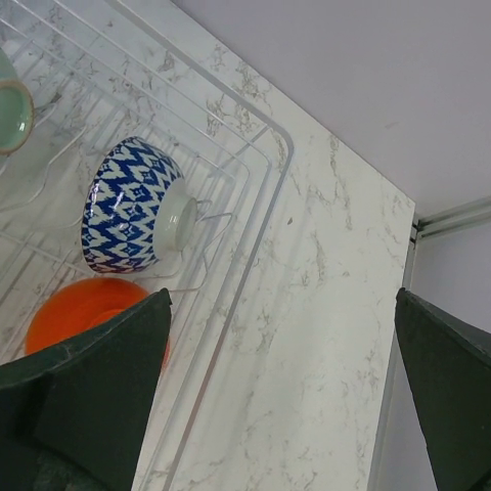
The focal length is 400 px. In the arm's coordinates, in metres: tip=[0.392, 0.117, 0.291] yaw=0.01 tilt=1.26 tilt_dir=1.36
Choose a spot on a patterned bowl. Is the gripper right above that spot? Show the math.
Patterned bowl: at (139, 210)
Where the gripper would land: (110, 349)
Error right in the image ≈ -0.018 m (measured parallel to the ground, though from here the point appears right of the landing spot)
Error up in the image ≈ 0.089 m
Image right, in the arm's axes = (cos(yaw), sin(yaw)) = (cos(0.01), sin(0.01)) = (1.000, 0.010)
Image up, in the arm's axes = (-sin(yaw), cos(yaw)) = (-0.010, 1.000)
Move = error right × image right + error up × image up = -0.018 × (1.000, 0.010) + 0.089 × (-0.010, 1.000) = (-0.019, 0.089) m
Target = tip + move = (0.392, 0.117) + (-0.019, 0.089) = (0.373, 0.206) m
Length of the move = √((-0.019)² + 0.089²) = 0.091 m
Lined up (within 0.02 m)? 0.091 ≥ 0.02, so no
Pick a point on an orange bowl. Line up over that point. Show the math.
Orange bowl: at (87, 302)
Where the gripper would land: (110, 349)
Error right in the image ≈ -0.036 m
Error up in the image ≈ 0.029 m
Image right, in the arm's axes = (cos(yaw), sin(yaw)) = (cos(0.01), sin(0.01)) = (1.000, 0.010)
Image up, in the arm's axes = (-sin(yaw), cos(yaw)) = (-0.010, 1.000)
Move = error right × image right + error up × image up = -0.036 × (1.000, 0.010) + 0.029 × (-0.010, 1.000) = (-0.036, 0.029) m
Target = tip + move = (0.392, 0.117) + (-0.036, 0.029) = (0.356, 0.146) m
Length of the move = √((-0.036)² + 0.029²) = 0.046 m
Lined up before moving (within 0.02 m)? 0.046 ≥ 0.02, so no
